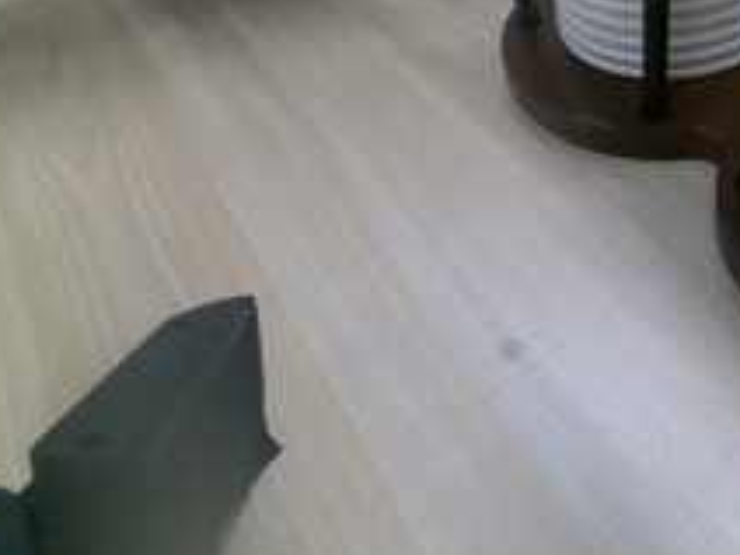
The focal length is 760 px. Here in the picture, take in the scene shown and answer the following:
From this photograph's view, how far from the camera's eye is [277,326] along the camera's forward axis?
0.21 m

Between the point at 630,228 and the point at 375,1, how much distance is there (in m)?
0.17

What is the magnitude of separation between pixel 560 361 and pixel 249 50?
7.83 inches

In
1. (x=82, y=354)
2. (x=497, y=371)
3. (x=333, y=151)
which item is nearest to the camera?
(x=497, y=371)

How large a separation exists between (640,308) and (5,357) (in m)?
0.18

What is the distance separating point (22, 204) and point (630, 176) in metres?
0.21

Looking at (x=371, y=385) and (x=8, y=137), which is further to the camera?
(x=8, y=137)

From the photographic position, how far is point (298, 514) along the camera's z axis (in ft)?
0.57

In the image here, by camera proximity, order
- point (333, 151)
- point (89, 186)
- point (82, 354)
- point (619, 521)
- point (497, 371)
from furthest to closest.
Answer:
point (89, 186) → point (333, 151) → point (82, 354) → point (497, 371) → point (619, 521)

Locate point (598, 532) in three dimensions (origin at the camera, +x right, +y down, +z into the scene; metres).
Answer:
(0.047, 0.052, 0.150)

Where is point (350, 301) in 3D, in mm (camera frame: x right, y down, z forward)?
(-5, 7, 211)

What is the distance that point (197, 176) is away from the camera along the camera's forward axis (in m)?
0.27

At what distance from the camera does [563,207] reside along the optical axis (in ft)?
0.68

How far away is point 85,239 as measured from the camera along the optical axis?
0.27 meters

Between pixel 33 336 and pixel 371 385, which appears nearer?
pixel 371 385

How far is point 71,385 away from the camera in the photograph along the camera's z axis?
8.81 inches

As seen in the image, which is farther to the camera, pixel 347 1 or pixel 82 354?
pixel 347 1

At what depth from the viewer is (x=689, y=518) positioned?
14.5 cm

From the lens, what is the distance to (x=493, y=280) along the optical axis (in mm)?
200

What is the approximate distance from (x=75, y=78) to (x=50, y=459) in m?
0.31

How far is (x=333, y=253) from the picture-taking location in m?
0.23

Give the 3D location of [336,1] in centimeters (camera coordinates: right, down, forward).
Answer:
(-1.3, -11.4, 31.9)

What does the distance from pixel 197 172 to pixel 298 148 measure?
36 mm
